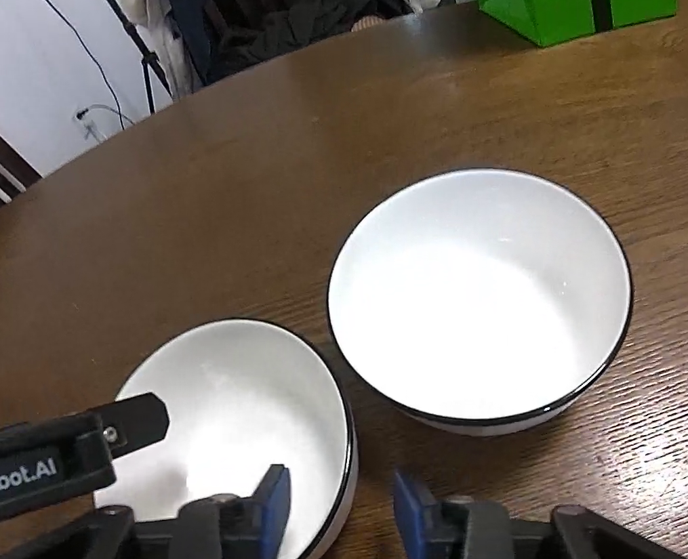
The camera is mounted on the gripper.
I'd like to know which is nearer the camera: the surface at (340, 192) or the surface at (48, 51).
the surface at (340, 192)

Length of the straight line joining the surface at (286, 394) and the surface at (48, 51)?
approx. 1.58 metres

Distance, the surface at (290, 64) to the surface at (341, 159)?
approx. 0.18 metres

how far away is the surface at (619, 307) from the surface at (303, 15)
approx. 1.04 metres

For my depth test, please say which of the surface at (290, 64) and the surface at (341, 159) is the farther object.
the surface at (290, 64)

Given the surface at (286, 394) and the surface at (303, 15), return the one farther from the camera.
the surface at (303, 15)

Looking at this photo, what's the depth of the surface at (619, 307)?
approx. 0.16 metres

